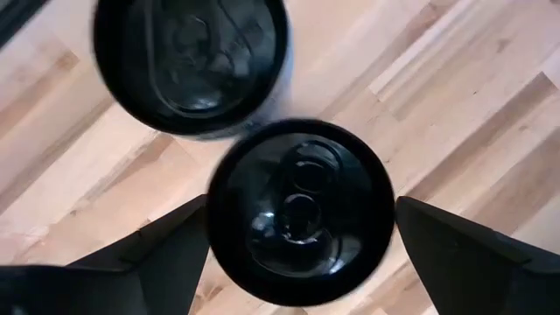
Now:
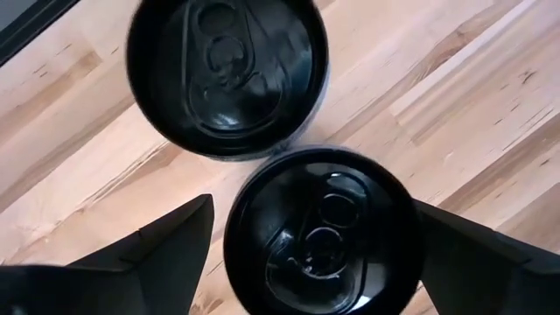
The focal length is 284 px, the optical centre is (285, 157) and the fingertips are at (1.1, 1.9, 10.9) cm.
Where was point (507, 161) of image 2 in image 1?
[488, 129]
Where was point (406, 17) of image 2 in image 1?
out of view
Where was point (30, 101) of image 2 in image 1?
[9, 106]
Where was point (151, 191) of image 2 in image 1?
[142, 187]
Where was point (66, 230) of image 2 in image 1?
[60, 233]
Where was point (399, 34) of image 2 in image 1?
[374, 12]
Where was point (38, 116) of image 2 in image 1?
[21, 121]
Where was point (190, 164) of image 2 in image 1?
[178, 158]
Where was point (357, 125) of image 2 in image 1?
[339, 106]
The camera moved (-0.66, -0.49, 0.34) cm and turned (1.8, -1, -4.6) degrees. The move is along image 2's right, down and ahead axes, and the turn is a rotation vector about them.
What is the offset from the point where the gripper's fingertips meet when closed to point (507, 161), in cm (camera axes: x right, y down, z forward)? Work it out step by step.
In image 1: (488, 129)
Lens distortion: small
Without the rotation = (488, 129) rotated by (-1.8, 1, 4.6) degrees = (496, 154)
Parallax in x = 496 - 507 = -11 px
Pixels from centre = 496 - 285 = 211 px
Depth = (focal length * move right - pixels from centre * move ahead) / parallax = (284 * (-0.66) - 211 * 0.34) / (-11) = (-187.44 - 71.74) / (-11) = -259.18 / (-11) = 23.6 cm
Right of the camera ≈ 18.7 cm
Down from the camera ≈ 0.3 cm
From the fingertips = (right, down, depth) - fingertips = (18.7, 0.3, 23.6) - (1.1, 1.9, 10.9) = (17.6, -1.6, 12.7) cm
If I closed now, would that point be between the fingertips? no
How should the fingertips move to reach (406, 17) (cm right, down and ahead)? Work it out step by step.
In image 1: out of view, so can't triangulate
Depth by eye ≈ 22.6 cm
Right of the camera = (x - centre x) * depth / focal length = (406 - 285) * 22.6 / 284 = 9.6 cm
Down from the camera = (y - centre y) * depth / focal length = (17 - 157) * 22.6 / 284 = -11.1 cm
From the fingertips = (right, down, depth) - fingertips = (9.6, -11.1, 22.6) - (1.1, 1.9, 10.9) = (8.5, -13.0, 11.7) cm
If I closed now, would that point be between the fingertips? no
